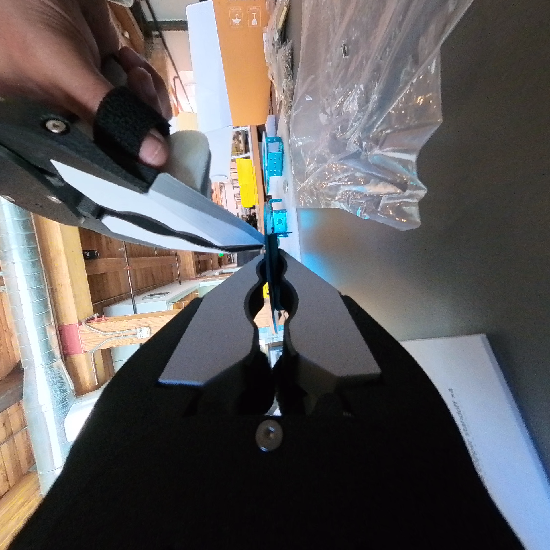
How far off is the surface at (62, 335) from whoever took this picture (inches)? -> Looks like 96.4 in.
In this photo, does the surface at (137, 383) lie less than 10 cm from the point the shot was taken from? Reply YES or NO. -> YES
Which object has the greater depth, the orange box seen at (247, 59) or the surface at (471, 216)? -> The orange box seen at (247, 59) is further away.
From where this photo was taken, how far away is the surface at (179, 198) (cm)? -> Its depth is about 11.3 cm.
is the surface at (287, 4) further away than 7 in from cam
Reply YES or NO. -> YES
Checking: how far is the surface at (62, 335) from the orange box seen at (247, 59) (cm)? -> roughly 318.7 cm
